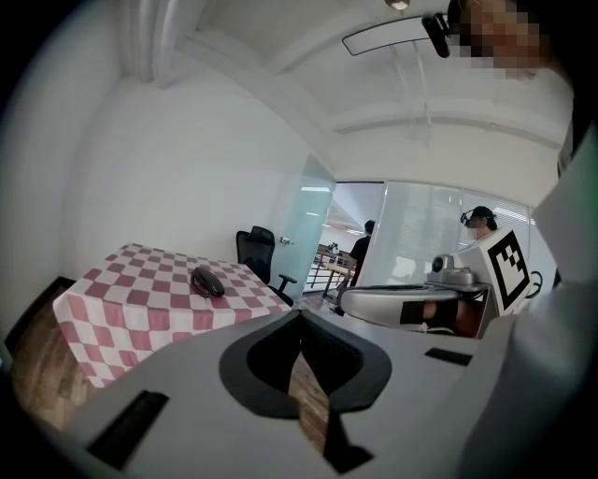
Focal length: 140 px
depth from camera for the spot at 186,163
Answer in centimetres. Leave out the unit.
99.1
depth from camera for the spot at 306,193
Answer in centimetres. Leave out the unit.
207.1
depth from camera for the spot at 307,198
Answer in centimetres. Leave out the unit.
210.3
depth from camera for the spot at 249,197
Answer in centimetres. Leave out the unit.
153.3
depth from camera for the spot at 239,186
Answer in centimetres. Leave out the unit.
141.8
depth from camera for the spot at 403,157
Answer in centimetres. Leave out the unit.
176.8
